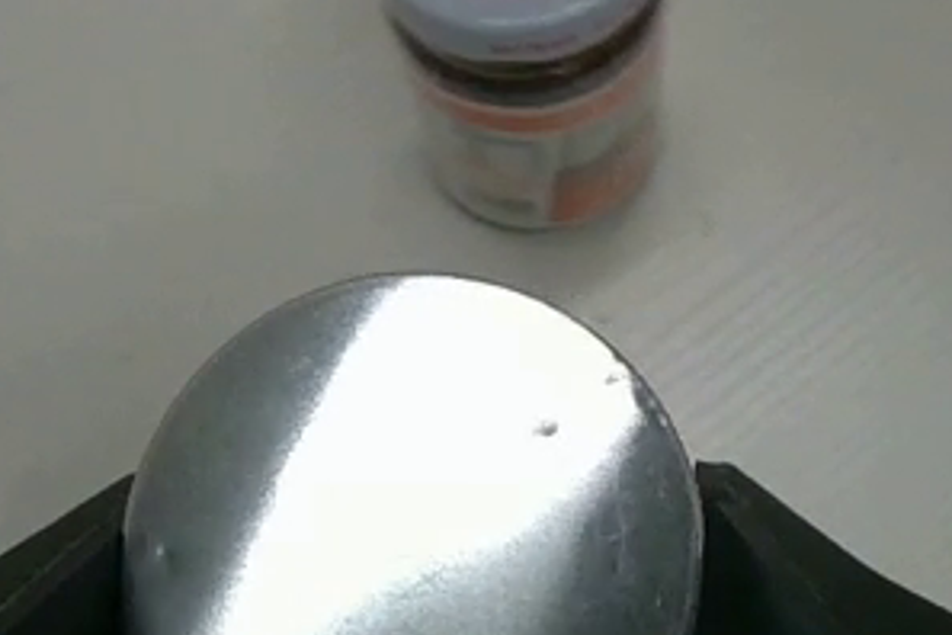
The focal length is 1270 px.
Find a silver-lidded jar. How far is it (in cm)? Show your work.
Location: (415, 530)
Edges: (126, 570), (697, 570)
Apparent size = 697 - 126 = 571 px
True size ≈ 5.3 cm
Distance = focal length × true size / apparent size = 1270 × 5.3 / 571 = 11.8 cm
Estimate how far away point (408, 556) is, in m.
0.115
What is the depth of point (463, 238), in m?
0.332
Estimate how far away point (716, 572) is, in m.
0.130
